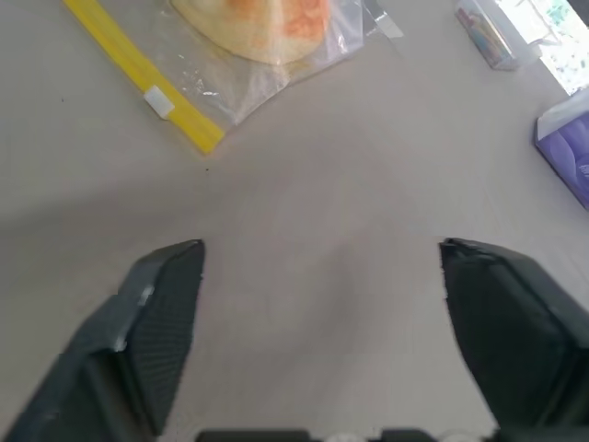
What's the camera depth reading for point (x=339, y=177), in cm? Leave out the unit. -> 17.4
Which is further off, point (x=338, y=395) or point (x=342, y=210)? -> point (x=342, y=210)
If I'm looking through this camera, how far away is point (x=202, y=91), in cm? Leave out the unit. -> 15.3
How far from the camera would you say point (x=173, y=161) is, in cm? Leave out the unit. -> 13.2
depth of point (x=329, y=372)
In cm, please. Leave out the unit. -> 12.8
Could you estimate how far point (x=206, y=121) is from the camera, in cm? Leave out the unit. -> 14.8
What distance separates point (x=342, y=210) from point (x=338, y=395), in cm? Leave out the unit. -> 7.7
